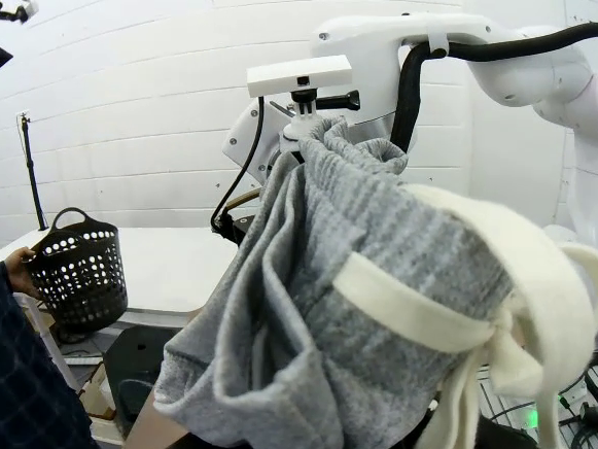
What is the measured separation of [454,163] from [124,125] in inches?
60.45

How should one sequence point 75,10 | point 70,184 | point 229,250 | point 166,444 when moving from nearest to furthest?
point 166,444, point 229,250, point 75,10, point 70,184

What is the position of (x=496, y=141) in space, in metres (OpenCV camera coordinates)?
(0.886, -0.378, 1.486)

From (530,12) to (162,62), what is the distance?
1723 millimetres

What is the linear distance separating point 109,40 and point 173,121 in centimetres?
53.6

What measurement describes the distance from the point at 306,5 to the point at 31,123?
1.534 metres

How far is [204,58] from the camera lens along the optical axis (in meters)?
1.494

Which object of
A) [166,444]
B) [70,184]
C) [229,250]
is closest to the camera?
[166,444]

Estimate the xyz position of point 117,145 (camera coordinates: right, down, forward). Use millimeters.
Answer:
(-874, -385, 1630)

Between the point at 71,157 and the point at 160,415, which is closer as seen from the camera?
the point at 160,415

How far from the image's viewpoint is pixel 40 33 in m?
1.419

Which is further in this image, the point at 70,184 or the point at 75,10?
the point at 70,184

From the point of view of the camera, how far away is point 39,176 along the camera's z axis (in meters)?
1.699

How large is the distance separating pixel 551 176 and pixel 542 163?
0.087 m

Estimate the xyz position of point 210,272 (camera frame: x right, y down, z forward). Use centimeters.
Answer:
(-25.1, 13.5, 103.1)

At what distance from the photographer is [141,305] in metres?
0.879

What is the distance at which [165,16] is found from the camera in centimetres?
142.9

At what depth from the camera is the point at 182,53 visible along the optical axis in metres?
1.488

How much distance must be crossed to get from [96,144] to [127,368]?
1144 millimetres

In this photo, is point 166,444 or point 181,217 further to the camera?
point 181,217

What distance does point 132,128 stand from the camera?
1.601m

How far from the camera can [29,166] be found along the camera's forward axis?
4.422 ft

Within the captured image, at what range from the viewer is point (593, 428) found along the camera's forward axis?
51.9cm
